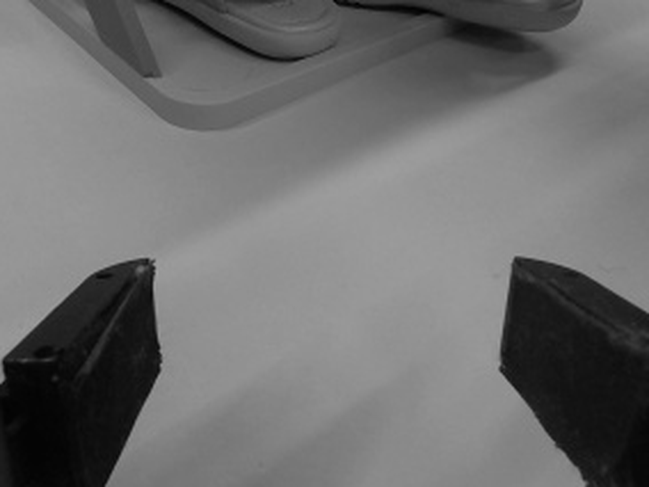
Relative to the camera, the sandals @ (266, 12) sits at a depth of 22.2 cm.
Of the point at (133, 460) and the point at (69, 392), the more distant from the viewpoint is the point at (133, 460).
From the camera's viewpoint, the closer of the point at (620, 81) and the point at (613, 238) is the point at (613, 238).
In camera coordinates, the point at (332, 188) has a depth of 18.9 cm.
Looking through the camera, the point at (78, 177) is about 17.3 cm away.
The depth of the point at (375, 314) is 15.4 cm.
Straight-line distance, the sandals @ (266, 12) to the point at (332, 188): 9.4 cm.
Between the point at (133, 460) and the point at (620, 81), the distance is 29.8 cm.
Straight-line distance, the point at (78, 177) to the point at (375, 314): 11.5 cm.
